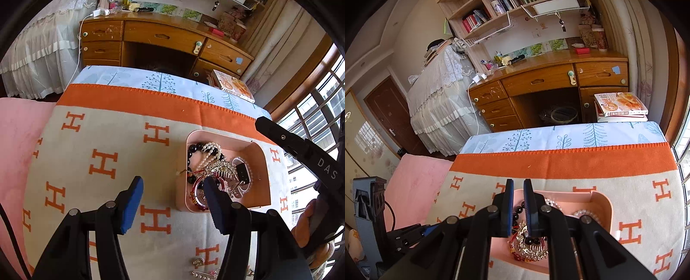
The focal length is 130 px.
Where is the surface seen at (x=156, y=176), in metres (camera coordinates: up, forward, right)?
(-0.049, 0.205, -0.023)

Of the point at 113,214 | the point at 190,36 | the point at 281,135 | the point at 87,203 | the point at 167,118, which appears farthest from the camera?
the point at 190,36

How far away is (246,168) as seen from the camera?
0.221 meters

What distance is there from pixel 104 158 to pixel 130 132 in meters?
0.066

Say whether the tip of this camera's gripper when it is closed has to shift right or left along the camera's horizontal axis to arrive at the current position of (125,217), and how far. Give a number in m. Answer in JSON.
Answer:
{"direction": "left", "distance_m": 0.028}

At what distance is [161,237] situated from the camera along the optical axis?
0.541ft

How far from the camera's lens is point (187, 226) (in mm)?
180

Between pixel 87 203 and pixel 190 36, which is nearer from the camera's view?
pixel 87 203

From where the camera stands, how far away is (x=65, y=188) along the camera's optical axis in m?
0.155

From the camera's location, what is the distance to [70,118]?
20.5cm

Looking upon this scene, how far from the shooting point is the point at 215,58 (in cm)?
66.9

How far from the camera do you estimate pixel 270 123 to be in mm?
111

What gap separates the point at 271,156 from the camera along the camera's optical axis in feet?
0.983

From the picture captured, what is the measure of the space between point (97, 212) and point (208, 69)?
0.925 metres

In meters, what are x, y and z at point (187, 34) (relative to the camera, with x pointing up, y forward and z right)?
(0.635, 0.556, 0.087)

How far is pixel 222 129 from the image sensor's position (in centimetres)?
28.6

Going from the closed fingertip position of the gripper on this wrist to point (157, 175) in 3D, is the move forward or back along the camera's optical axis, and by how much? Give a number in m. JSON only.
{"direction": "forward", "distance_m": 0.076}

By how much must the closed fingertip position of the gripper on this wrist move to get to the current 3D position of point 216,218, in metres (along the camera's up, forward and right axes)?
(-0.014, -0.054, 0.031)

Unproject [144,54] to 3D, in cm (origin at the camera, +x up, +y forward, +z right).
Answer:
(76.9, 90.2, -22.4)

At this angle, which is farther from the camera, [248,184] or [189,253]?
[248,184]

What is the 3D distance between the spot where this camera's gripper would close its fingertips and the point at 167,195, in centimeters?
7.8

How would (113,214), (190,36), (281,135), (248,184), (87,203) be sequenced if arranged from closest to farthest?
1. (113,214)
2. (281,135)
3. (87,203)
4. (248,184)
5. (190,36)

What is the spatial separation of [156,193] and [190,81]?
308mm

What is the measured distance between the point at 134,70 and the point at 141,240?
0.382 m

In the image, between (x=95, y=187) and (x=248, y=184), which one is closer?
(x=95, y=187)

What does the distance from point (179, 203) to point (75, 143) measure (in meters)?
0.201

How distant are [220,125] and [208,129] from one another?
0.039 m
